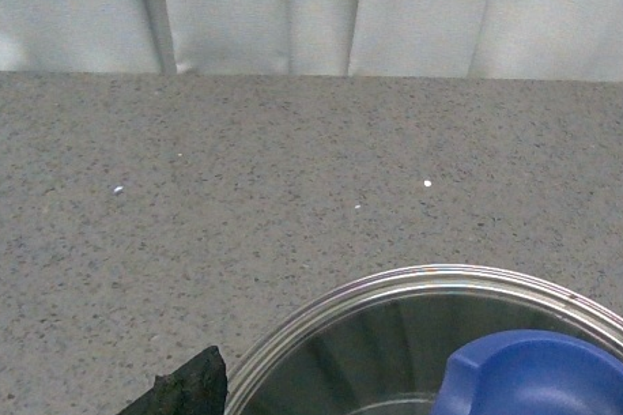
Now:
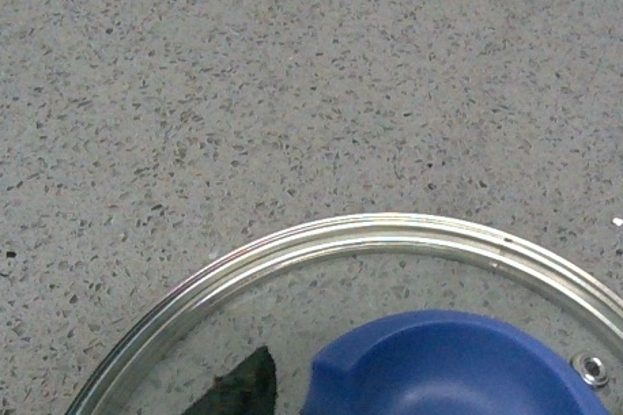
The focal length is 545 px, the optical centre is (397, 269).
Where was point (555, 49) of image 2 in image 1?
[112, 246]
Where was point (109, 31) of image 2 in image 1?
out of view
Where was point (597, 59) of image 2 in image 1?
[149, 248]
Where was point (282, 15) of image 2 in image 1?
out of view
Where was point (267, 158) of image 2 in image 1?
out of view
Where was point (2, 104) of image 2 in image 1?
out of view
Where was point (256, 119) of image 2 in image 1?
out of view
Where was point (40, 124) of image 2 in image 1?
out of view
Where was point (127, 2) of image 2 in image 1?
out of view
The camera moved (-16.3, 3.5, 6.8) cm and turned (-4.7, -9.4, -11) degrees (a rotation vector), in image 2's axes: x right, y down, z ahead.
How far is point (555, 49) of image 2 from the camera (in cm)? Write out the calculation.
Match in image 1: (112, 246)
Lens distortion: small
With the camera's turn undone = (112, 246) rotated by (4.7, 9.4, 11) degrees = (228, 161)
Shift in x = 228 − 555 = -327 px
Pixels from centre = 228 − 397 = -169 px
Depth = (focal length × move right − pixels from centre × move ahead) / shift = (545 × (-16.3) − (-169) × 6.8) / (-327) = (-8883.5 − (-1149.2)) / (-327) = -7734.3 / (-327) = 23.7 cm
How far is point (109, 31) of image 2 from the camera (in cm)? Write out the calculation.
Match in image 1: out of view, so can't triangulate
Estimated depth ≈ 20.5 cm
